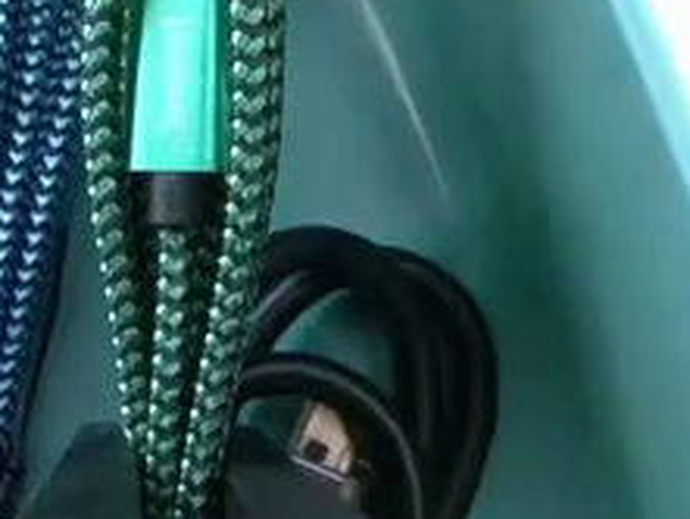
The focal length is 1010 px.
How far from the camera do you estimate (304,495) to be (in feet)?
0.285

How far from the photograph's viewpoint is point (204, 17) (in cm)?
9.0

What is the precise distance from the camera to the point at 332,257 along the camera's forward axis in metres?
0.135

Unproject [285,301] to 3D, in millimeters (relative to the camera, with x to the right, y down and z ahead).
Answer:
(-8, 6, 136)

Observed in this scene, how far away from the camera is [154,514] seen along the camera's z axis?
0.081 m

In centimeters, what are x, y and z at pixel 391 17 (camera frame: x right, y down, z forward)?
(0.5, -3.3, 14.3)

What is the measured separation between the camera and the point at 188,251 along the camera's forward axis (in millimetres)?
90

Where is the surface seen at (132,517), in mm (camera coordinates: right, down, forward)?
(-17, 20, 78)

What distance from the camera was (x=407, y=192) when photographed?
0.145 m

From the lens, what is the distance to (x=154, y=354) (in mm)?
90

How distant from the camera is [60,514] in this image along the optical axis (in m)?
0.080

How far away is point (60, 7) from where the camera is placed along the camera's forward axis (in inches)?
5.66
